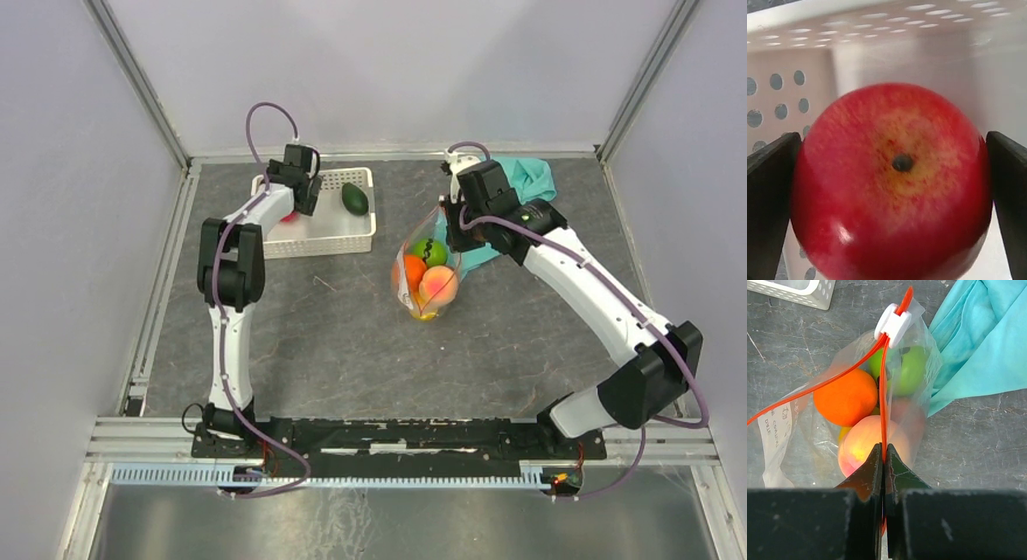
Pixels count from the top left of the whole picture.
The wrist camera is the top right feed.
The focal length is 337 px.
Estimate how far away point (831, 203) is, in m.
0.101
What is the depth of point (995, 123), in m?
0.156
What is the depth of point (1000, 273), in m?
0.167
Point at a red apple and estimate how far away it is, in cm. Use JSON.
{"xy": [892, 234], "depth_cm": 9.6}
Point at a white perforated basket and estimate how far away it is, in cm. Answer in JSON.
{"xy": [961, 2], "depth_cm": 9.2}
